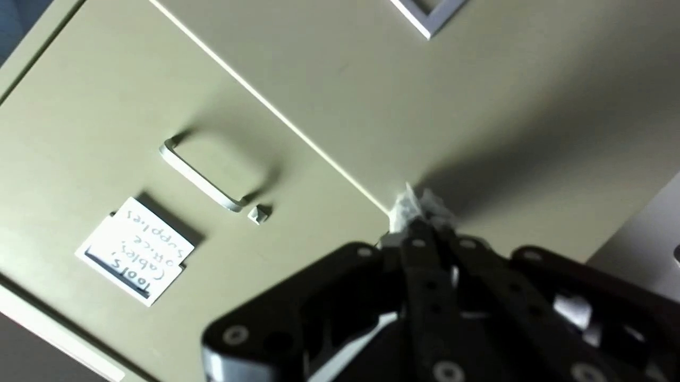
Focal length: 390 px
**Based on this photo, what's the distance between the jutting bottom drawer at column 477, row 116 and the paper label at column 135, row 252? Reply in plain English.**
I get 36.9 cm.

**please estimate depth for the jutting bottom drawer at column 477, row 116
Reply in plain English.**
It's about 18.0 cm away.

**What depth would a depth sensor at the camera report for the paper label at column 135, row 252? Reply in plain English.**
It's 40.4 cm away.

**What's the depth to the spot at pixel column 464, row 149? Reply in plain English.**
Estimated at 18.4 cm.

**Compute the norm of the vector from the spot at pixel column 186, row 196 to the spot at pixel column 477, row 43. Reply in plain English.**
I'd say 31.8 cm.

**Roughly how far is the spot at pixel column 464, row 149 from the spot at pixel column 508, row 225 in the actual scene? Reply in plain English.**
Straight line: 4.6 cm.

